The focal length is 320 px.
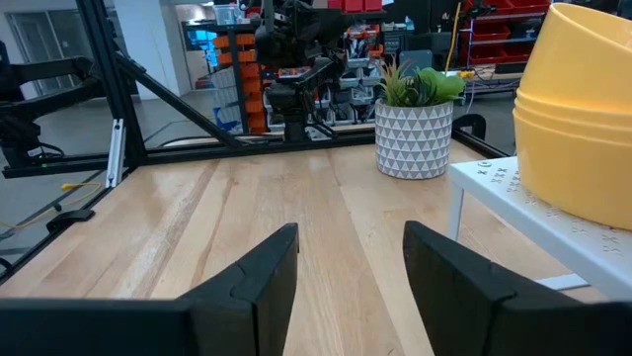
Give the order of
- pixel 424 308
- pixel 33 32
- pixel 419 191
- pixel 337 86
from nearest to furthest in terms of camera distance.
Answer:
pixel 424 308
pixel 419 191
pixel 337 86
pixel 33 32

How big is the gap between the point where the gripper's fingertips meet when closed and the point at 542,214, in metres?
0.13

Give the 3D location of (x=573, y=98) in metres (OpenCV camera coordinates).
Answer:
(0.119, -0.038, 0.147)

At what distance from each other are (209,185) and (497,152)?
21.29 inches

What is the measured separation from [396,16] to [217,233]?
4.40 m

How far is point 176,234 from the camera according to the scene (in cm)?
44.0

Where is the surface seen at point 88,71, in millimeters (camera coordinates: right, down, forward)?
(-497, -237, 687)

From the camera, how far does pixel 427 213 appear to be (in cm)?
44.6

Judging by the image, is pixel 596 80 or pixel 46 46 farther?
pixel 46 46

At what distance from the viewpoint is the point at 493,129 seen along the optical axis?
332.7cm

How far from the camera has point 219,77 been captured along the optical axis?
2.86 meters

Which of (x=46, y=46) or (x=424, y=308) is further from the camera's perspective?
(x=46, y=46)

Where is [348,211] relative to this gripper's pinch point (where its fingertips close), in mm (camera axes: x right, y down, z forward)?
(34, 25, 358)

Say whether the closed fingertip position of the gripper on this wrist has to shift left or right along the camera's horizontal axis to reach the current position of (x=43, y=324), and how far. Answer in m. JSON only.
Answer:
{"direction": "left", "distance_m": 0.041}

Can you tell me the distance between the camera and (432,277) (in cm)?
8.4

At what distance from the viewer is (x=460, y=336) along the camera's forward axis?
0.233 feet

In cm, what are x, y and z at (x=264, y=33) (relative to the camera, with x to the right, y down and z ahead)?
(-10.0, -27.5, 59.4)

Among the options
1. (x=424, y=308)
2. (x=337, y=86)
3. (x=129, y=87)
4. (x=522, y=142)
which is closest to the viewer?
(x=424, y=308)

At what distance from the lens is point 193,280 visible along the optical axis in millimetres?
351

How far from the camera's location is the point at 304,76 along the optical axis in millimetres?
676

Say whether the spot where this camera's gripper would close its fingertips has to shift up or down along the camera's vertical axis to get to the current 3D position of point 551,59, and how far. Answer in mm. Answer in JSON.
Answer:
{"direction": "up", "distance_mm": 78}

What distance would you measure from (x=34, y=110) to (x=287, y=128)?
0.53 meters

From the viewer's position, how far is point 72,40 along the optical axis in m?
4.42

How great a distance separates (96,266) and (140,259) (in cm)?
5.2

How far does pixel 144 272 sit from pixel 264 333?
366 mm

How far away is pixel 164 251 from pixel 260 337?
1.287 ft

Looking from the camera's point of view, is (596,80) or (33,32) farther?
(33,32)
